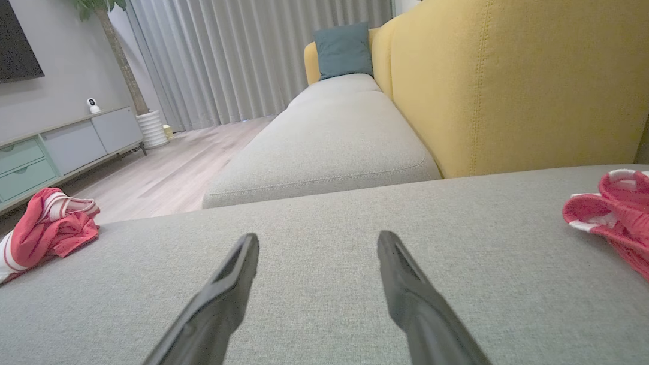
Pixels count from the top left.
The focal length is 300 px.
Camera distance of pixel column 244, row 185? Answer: 66.9 cm
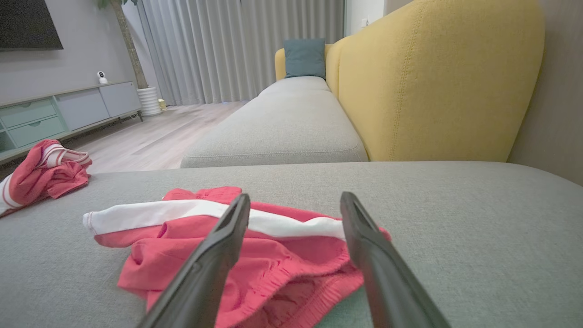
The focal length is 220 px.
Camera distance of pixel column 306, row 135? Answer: 66.0 cm
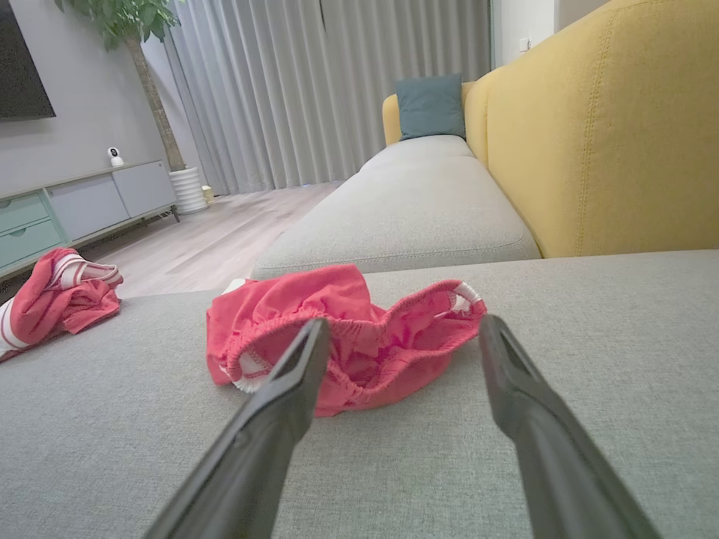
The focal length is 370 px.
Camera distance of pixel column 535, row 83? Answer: 70.1 cm
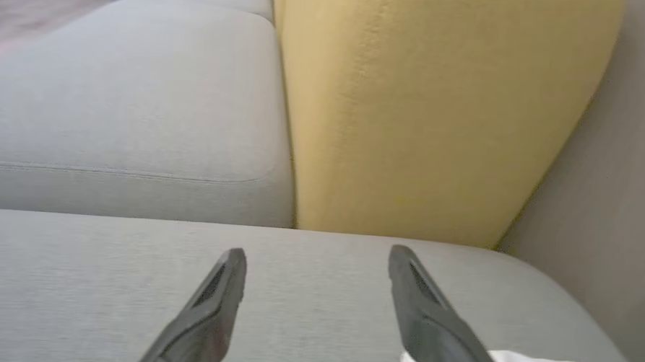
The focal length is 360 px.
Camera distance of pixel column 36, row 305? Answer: 22.5 cm
